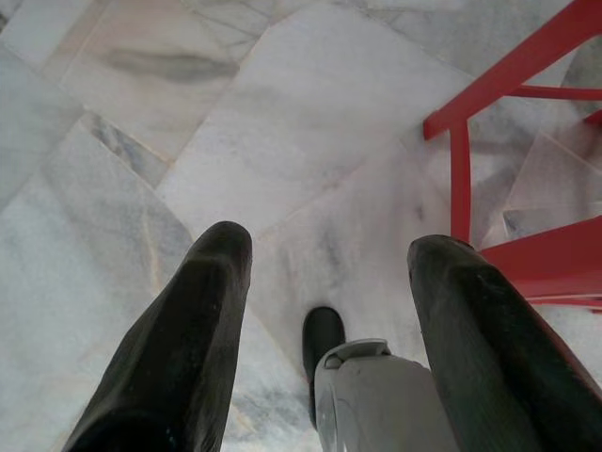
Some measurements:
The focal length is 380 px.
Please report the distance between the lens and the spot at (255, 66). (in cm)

71.1 centimetres.

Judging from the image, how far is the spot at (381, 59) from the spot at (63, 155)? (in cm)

60.9 centimetres.

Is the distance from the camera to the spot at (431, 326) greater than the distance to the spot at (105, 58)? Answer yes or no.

No.

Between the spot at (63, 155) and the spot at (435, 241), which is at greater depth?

The spot at (63, 155).

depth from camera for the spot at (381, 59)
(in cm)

71.3 centimetres.

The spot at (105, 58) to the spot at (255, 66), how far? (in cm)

28.2 centimetres.

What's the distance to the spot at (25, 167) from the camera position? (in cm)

68.4 centimetres.

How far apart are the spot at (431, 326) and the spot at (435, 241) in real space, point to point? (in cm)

2.0 centimetres.

